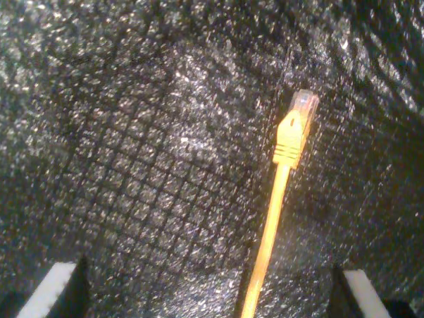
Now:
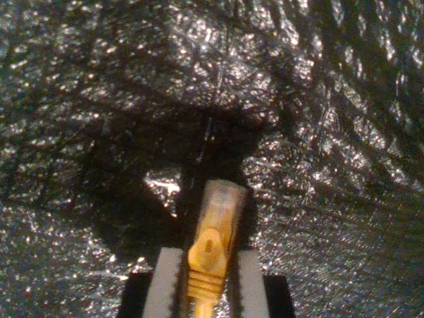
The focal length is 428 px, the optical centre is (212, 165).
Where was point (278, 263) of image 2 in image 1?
[330, 162]
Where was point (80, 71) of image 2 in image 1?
[218, 15]
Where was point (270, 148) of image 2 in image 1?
[325, 74]
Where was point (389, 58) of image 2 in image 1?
[398, 22]
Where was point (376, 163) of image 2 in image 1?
[395, 93]
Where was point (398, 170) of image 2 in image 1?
[410, 99]
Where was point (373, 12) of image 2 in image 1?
out of view
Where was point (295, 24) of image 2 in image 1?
out of view
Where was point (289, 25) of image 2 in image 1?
out of view
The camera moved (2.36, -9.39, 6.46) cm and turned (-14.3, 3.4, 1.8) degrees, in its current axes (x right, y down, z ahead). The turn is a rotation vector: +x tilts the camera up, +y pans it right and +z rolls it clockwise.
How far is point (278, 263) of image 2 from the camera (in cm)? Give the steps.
Same point in image 1: (330, 162)
Lens distortion: small
With the camera's turn undone = (330, 162) rotated by (14.3, -3.4, -1.8) degrees = (305, 50)
Shift in y = 50 - 263 = -213 px
Pixels from centre = 50 - 165 = -115 px
Depth = (focal length * move down - pixels from centre * move ahead) / shift = (428 * (-9.39) - (-115) * 6.46) / (-213) = (-4018.92 - (-742.9)) / (-213) = -3276.02 / (-213) = 15.4 cm
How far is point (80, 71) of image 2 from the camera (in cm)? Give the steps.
Same point in image 1: (218, 15)
Lens distortion: small
With the camera's turn undone = (218, 15) rotated by (14.3, -3.4, -1.8) degrees = (184, -120)
Shift in y = -120 - 71 = -191 px
Pixels from centre = -120 - 165 = -285 px
Depth = (focal length * move down - pixels from centre * move ahead) / shift = (428 * (-9.39) - (-285) * 6.46) / (-191) = (-4018.92 - (-1841.1)) / (-191) = -2177.82 / (-191) = 11.4 cm
